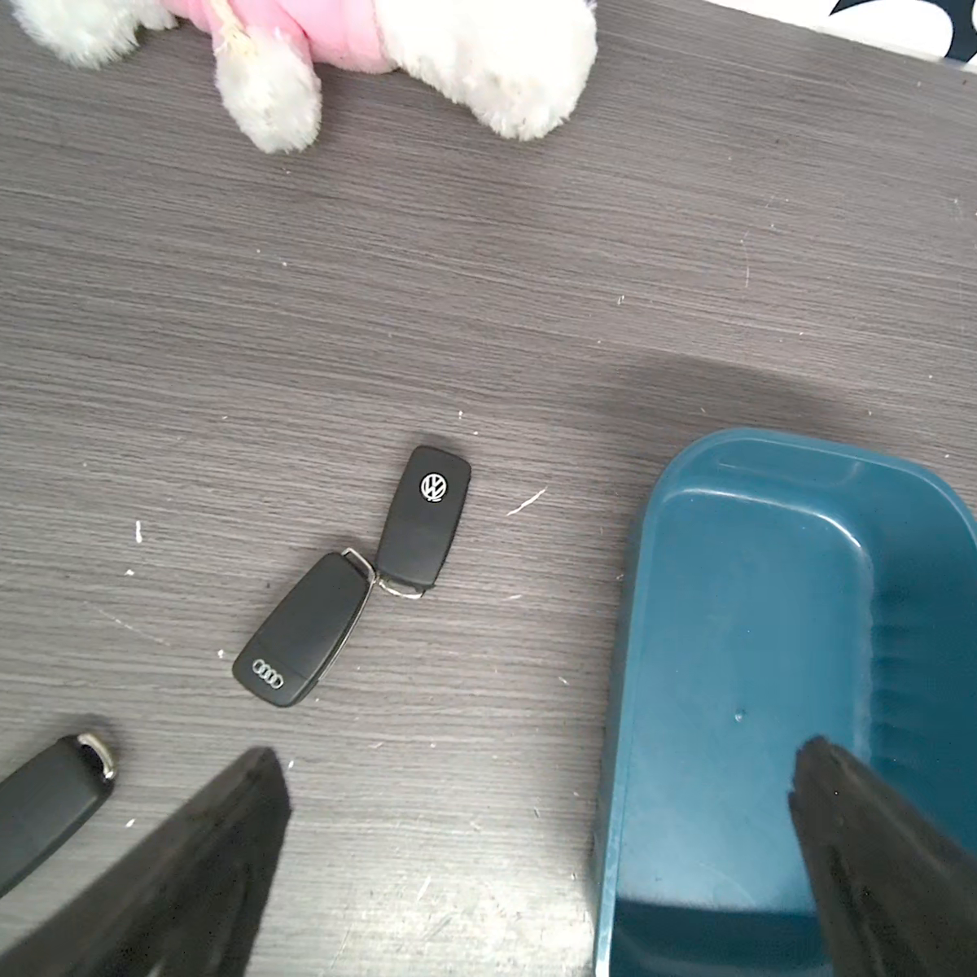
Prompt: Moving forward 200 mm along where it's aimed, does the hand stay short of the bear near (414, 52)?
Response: Yep

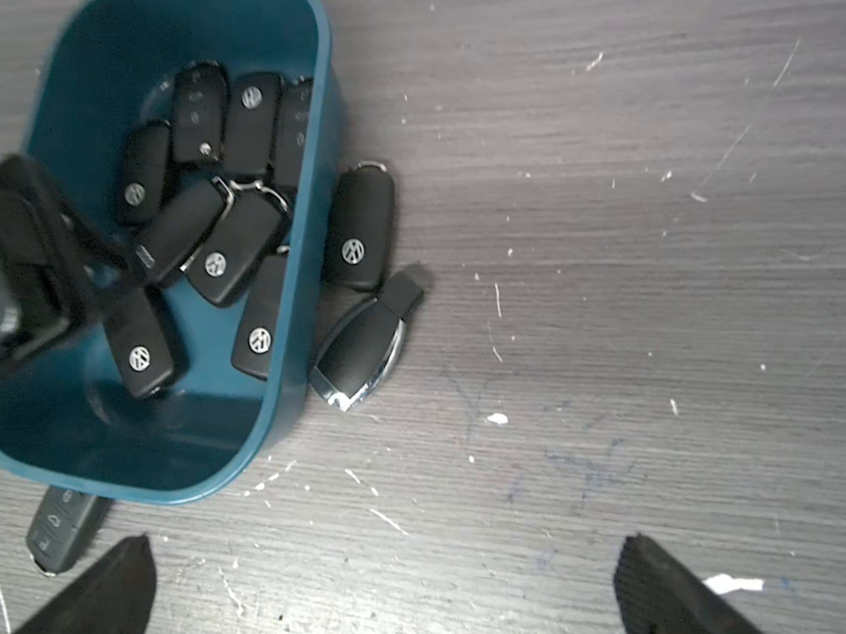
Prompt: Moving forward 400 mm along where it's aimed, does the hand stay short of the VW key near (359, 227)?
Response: Nope

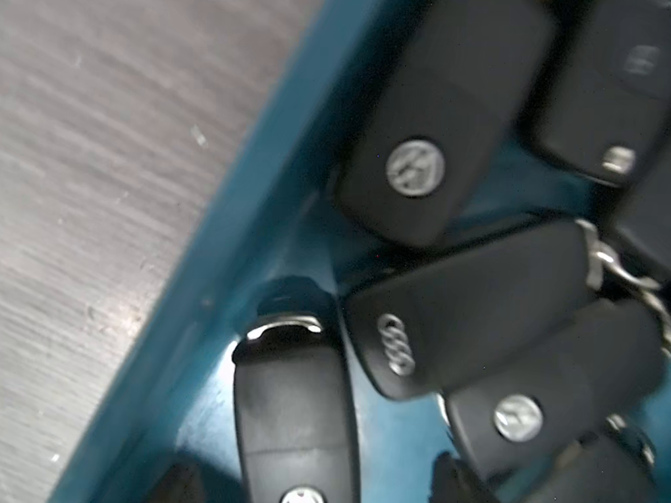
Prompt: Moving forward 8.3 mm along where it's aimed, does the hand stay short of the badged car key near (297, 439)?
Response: Yep

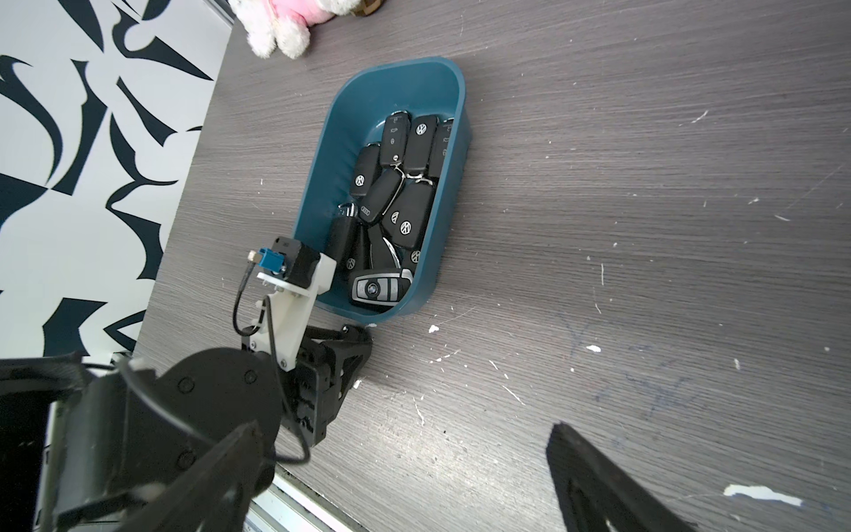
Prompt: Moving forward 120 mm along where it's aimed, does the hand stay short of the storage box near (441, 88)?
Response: Yep

